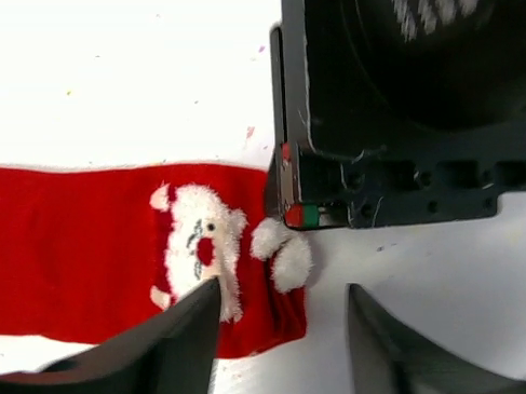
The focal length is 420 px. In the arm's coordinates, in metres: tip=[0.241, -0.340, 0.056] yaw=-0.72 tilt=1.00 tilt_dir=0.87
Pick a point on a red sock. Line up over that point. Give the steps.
Red sock: pixel (72, 255)
Where the gripper would land: (289, 291)
Error right in the picture ≈ -0.100 m
Error up in the picture ≈ 0.015 m
Picture right, in the arm's axes = (cos(yaw), sin(yaw)) = (cos(-0.72), sin(-0.72)) = (0.752, -0.659)
Picture up, in the arm's axes = (-sin(yaw), cos(yaw)) = (0.659, 0.752)
Move = error right * picture right + error up * picture up = -0.100 * (0.752, -0.659) + 0.015 * (0.659, 0.752) = (-0.065, 0.077) m
Target = tip + move = (0.241, -0.340) + (-0.065, 0.077) = (0.176, -0.263) m
Length of the move = sqrt((-0.065)^2 + 0.077^2) = 0.101 m
Already lined up (within 0.02 m)? 0.101 >= 0.02, so no
